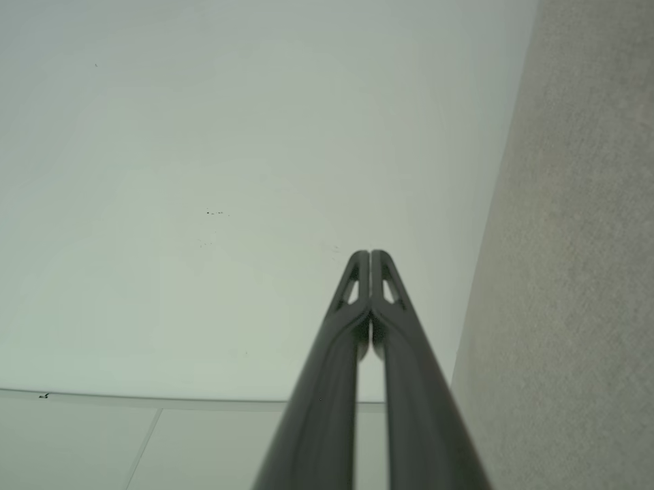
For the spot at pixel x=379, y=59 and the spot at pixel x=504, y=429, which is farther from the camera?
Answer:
the spot at pixel x=379, y=59
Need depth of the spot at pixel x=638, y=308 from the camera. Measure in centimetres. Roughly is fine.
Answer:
15cm
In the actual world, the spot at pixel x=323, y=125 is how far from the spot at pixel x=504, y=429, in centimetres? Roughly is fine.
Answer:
51cm
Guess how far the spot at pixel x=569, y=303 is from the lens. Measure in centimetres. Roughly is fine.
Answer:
21cm
